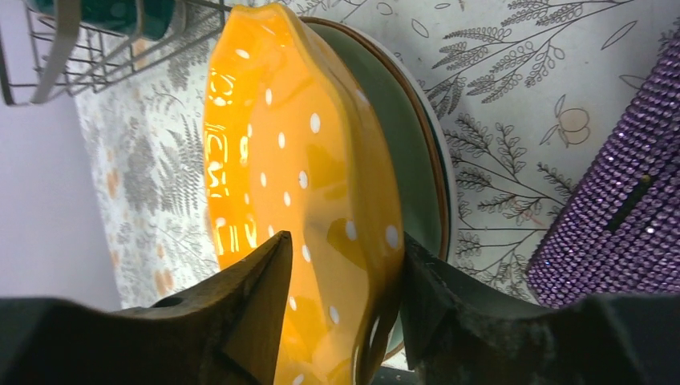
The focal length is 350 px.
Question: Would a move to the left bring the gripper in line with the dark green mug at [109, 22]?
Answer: yes

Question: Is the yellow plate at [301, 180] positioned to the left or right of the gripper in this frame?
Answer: left

